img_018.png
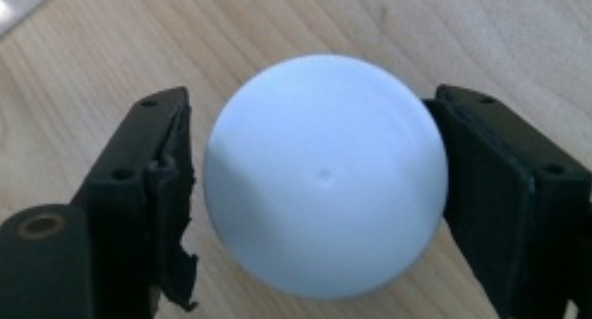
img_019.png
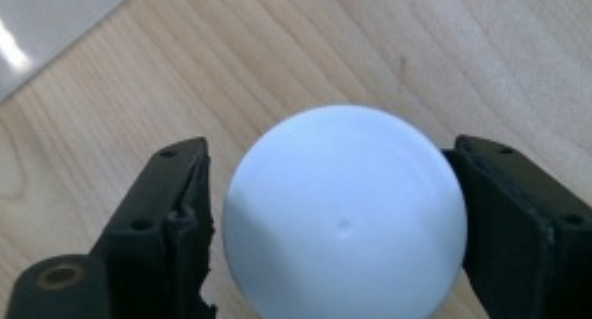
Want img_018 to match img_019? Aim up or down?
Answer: up
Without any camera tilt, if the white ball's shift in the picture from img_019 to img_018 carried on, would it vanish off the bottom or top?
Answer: top
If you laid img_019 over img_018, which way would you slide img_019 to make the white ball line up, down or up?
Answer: up
